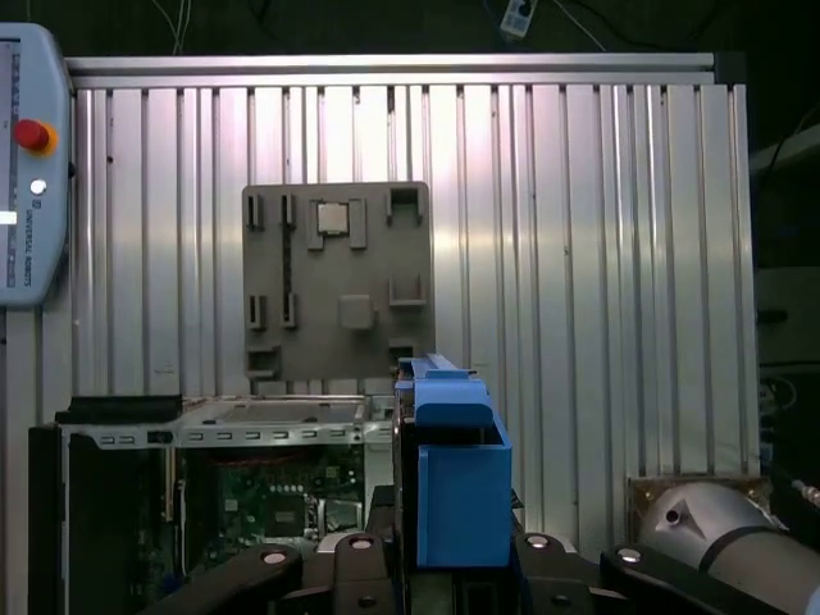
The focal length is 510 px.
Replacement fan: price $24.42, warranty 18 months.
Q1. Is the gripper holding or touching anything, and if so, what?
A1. There is a blue box-shaped part between the gripper's black fingers, but it's not clear whether it's a held object or part of the tool.

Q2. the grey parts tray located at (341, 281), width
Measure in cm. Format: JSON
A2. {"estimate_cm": 20.9}

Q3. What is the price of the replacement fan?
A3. The replacement fan costs $24.42.

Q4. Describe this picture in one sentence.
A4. A robot's wrist camera looks down on a ribbed metal table with a grey fixture plate, an open computer case showing a green circuit board, and part of a Universal Robots control pendant at the left.

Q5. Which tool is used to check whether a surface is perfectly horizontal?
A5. A spirit level.

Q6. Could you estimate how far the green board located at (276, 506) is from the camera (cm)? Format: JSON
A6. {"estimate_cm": 54.6}

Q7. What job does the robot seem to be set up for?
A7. It seems to be set up for assembling or taking apart a desktop computer.

